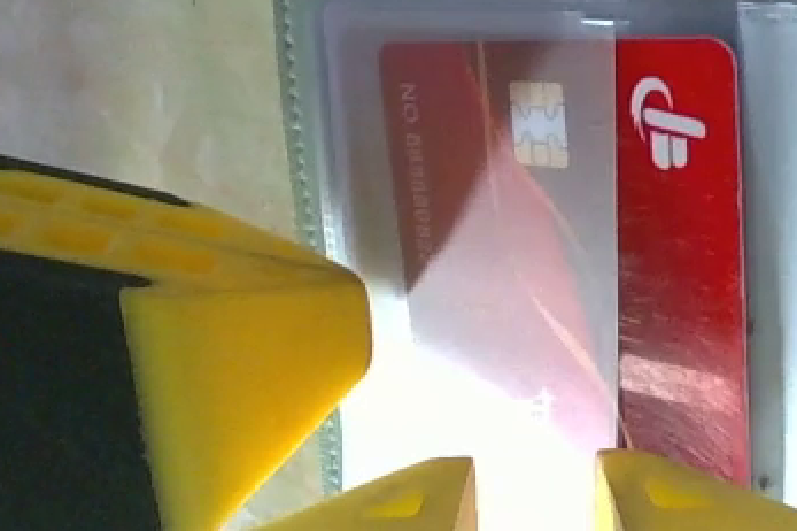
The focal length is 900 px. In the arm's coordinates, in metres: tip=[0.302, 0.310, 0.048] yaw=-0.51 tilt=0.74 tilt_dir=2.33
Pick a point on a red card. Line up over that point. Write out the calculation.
Red card: at (678, 214)
Where the gripper would land: (665, 402)
Error right in the image ≈ 0.002 m
Error up in the image ≈ 0.025 m
Image right, in the arm's axes = (cos(yaw), sin(yaw)) = (cos(-0.51), sin(-0.51)) = (0.873, -0.488)
Image up, in the arm's axes = (-sin(yaw), cos(yaw)) = (0.488, 0.873)
Move = error right * image right + error up * image up = 0.002 * (0.873, -0.488) + 0.025 * (0.488, 0.873) = (0.014, 0.021) m
Goal = tip + move = (0.302, 0.310) + (0.014, 0.021) = (0.316, 0.331) m
Length of the move = sqrt(0.014^2 + 0.021^2) = 0.025 m
Lined up to begin with (within 0.02 m)? 0.025 >= 0.02, so no
